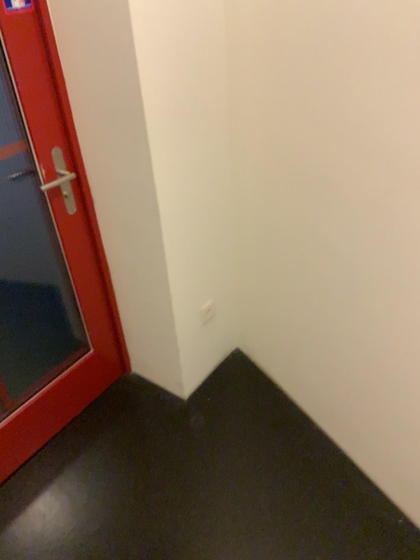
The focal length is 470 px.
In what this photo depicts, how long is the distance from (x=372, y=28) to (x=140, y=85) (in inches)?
23.0

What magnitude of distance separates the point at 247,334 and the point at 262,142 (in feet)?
3.05

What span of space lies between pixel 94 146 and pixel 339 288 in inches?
34.8

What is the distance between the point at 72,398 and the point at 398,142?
1.53 metres

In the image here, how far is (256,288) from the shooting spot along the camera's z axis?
191 cm

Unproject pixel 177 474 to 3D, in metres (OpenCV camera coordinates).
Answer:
(-0.12, 0.73, 1.71)

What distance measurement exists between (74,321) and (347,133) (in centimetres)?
126

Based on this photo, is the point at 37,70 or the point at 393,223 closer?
the point at 393,223

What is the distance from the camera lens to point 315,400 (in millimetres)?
1798

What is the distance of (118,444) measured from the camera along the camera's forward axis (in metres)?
1.83

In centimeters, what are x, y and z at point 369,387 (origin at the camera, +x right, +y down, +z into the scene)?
(50, 35, 147)

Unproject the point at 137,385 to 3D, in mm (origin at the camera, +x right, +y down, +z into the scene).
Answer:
(-313, 487, 2062)

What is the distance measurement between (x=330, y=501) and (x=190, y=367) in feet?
2.34

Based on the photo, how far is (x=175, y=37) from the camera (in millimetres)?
1285

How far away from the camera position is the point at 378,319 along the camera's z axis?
1.32m

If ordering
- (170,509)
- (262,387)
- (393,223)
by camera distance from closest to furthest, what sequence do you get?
(393,223) → (170,509) → (262,387)

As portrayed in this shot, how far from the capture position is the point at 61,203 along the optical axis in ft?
5.20

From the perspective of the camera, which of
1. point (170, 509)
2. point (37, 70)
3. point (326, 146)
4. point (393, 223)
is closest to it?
point (393, 223)

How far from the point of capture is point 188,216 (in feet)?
5.29

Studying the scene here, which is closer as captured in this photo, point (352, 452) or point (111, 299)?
point (352, 452)

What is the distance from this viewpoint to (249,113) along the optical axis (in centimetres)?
150

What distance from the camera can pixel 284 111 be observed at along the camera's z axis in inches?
53.3

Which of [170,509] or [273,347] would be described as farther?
[273,347]
